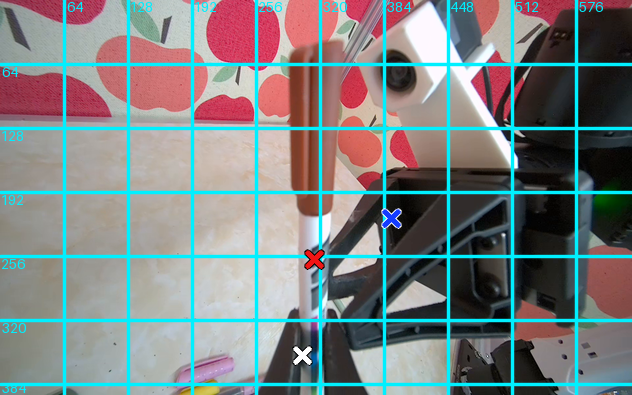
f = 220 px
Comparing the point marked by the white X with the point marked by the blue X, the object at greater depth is the point marked by the blue X.
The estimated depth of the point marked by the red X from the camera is 68mm.
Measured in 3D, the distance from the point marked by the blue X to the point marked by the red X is 83mm.
